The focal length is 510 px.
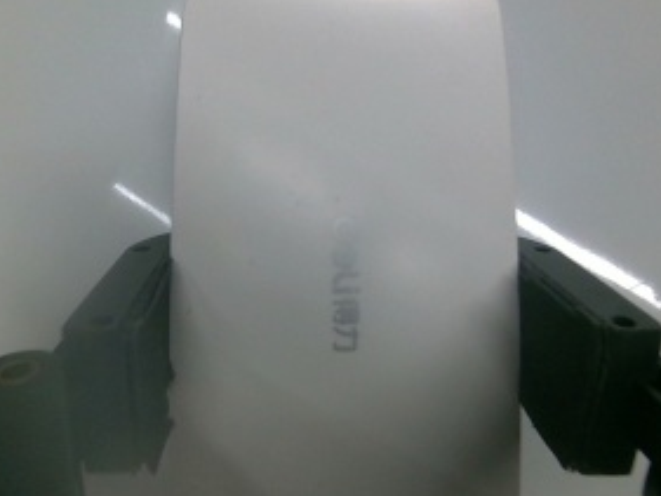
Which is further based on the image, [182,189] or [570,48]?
[570,48]

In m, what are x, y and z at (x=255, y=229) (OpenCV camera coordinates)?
(-0.013, -0.003, 0.084)

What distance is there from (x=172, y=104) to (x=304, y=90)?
0.174 ft

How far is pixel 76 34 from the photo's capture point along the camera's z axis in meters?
0.13

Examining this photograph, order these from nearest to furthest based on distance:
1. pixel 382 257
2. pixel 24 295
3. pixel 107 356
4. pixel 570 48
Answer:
pixel 107 356 → pixel 382 257 → pixel 24 295 → pixel 570 48

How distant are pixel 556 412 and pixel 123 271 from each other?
0.228ft

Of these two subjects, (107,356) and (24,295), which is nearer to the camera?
(107,356)

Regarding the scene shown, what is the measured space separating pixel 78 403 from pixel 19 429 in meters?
0.02

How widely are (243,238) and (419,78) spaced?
41mm

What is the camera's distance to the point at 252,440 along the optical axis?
8.1 cm

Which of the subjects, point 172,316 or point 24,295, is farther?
point 24,295

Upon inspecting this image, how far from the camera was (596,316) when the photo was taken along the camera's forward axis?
0.239 feet

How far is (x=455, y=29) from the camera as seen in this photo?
9.2 centimetres

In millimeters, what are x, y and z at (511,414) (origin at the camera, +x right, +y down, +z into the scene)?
(29, 27, 86)

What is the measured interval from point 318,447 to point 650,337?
0.05 m

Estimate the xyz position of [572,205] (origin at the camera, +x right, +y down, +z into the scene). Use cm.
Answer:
(6.4, -1.1, 14.1)

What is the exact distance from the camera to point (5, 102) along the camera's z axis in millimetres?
127

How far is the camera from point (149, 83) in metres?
0.13

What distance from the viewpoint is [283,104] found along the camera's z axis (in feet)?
0.29

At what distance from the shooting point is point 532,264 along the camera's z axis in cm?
8.8

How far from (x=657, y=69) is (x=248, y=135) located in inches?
4.80

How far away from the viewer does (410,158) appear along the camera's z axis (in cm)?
8.8

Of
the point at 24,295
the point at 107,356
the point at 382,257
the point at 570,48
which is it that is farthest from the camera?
the point at 570,48
